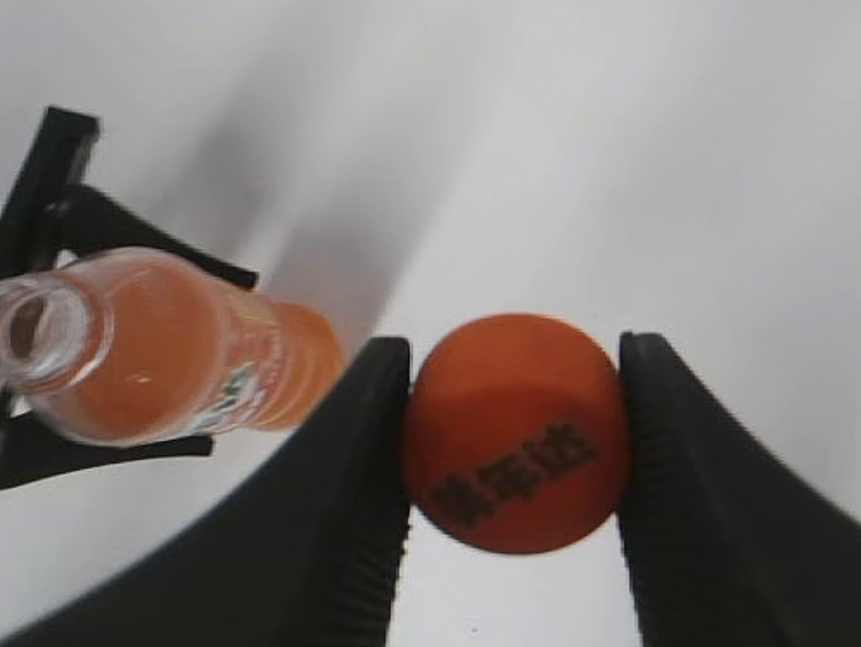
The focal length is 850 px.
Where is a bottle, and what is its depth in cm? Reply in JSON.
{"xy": [128, 346], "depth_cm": 24.6}
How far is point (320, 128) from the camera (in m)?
0.46
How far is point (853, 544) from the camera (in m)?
0.07
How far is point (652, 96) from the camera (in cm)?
45.8
